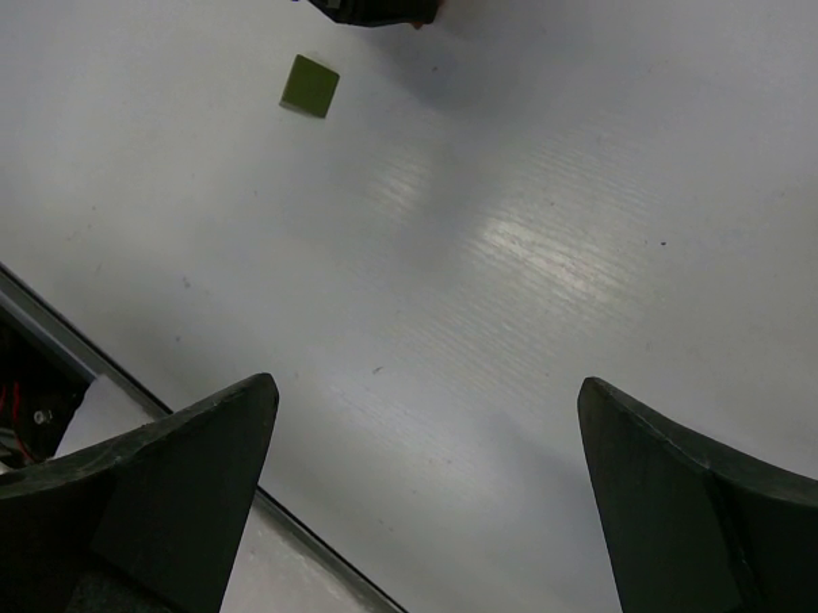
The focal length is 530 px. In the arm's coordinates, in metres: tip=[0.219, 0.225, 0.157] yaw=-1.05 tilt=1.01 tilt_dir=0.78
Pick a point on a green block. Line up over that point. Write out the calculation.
Green block: at (312, 87)
Spot straight below the gripper: (541, 380)
Offset right in the image ≈ -0.136 m
Offset up in the image ≈ 0.181 m
Image right, in the arm's axes = (cos(yaw), sin(yaw)) = (cos(-1.05), sin(-1.05)) = (0.498, -0.867)
Image up, in the arm's axes = (-sin(yaw), cos(yaw)) = (0.867, 0.498)
Move = offset right × image right + offset up × image up = -0.136 × (0.498, -0.867) + 0.181 × (0.867, 0.498) = (0.089, 0.208) m
Target = tip + move = (0.219, 0.225) + (0.089, 0.208) = (0.308, 0.433) m
Distance to move = √(0.089² + 0.208²) = 0.226 m
Lined up before moving (within 0.02 m)? 0.226 ≥ 0.02, so no
